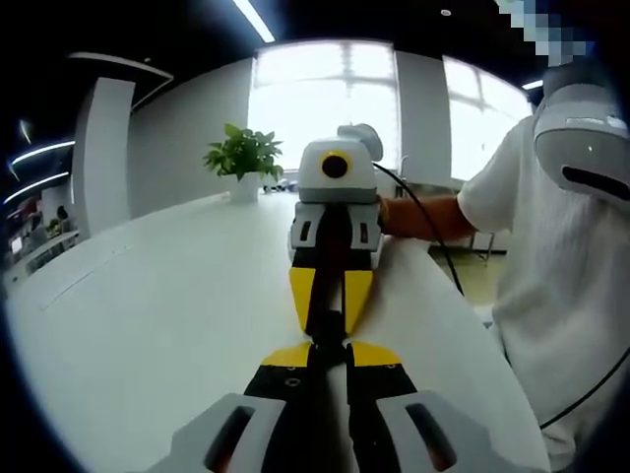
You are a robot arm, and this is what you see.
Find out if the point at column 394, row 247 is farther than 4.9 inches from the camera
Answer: yes
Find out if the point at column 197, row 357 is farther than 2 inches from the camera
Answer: yes
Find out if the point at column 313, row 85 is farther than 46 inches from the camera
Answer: yes
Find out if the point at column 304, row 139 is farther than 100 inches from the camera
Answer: no
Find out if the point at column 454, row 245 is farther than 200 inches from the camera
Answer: no
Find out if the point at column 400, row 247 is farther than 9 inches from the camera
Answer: yes
